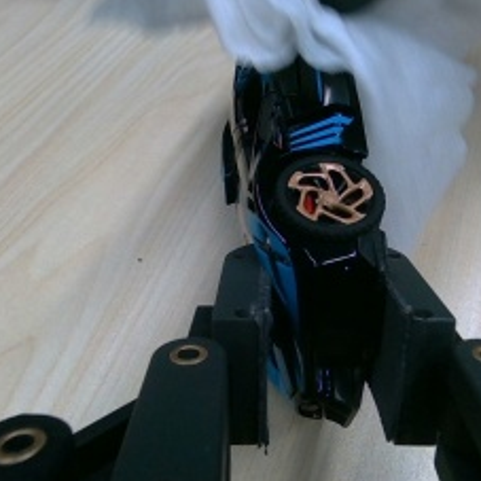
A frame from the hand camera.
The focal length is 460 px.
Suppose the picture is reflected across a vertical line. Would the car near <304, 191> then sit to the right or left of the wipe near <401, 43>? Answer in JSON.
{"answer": "right"}

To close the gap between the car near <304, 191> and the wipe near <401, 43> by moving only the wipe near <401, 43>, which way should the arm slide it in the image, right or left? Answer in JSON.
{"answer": "left"}

